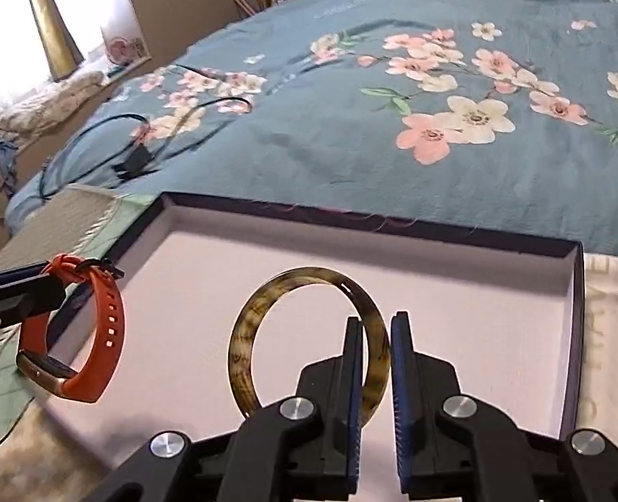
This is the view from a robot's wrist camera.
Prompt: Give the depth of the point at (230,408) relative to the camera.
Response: Depth: 20.3 cm.

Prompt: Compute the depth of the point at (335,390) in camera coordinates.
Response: Roughly 8.9 cm.

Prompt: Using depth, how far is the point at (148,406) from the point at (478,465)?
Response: Approximately 20.3 cm.

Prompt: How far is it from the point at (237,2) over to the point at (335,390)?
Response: That's roughly 304.5 cm.

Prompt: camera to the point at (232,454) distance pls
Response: It's roughly 7.2 cm from the lens.

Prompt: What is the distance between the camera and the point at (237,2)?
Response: It's about 251.8 cm away.

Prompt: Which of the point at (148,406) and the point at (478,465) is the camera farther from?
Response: The more distant is the point at (148,406).

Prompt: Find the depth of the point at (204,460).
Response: Close to 7.7 cm.

